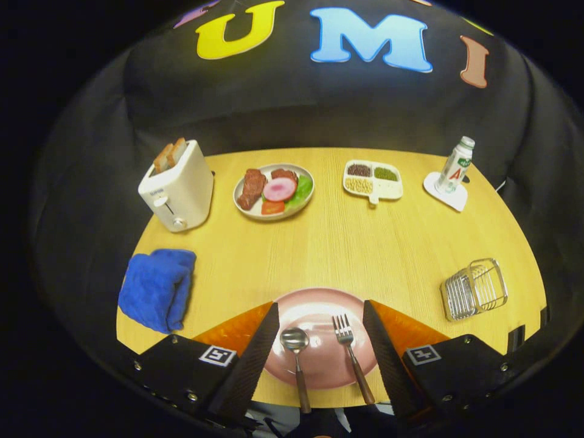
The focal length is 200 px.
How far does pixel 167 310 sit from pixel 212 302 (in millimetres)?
90

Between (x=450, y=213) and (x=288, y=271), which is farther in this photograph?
(x=450, y=213)

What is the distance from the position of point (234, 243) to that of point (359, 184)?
33.8cm

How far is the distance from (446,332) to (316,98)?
72.4cm

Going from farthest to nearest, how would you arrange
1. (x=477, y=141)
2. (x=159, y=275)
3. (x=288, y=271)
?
(x=477, y=141), (x=288, y=271), (x=159, y=275)

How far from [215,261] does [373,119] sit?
62.9cm

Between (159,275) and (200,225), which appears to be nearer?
(159,275)

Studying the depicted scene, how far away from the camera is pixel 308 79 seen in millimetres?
441

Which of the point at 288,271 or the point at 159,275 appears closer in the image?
the point at 159,275

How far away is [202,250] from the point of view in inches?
15.69

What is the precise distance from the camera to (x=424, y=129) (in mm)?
507

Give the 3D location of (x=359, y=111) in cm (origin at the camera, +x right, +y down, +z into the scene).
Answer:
(19.0, -38.5, 50.8)

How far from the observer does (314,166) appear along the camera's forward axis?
57.8 centimetres

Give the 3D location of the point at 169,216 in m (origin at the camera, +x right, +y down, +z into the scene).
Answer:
(-0.275, -0.010, 0.385)

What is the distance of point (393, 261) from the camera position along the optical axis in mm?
330

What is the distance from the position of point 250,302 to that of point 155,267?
0.589ft

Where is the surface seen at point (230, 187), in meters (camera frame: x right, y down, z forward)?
(-0.178, -0.104, 0.545)

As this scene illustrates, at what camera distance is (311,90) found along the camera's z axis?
47.1 centimetres

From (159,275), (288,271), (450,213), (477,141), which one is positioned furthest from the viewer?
(477,141)

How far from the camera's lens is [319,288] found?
29.0cm

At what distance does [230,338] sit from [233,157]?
69.0 centimetres

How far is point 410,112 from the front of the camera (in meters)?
0.467

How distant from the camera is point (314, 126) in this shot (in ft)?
1.879
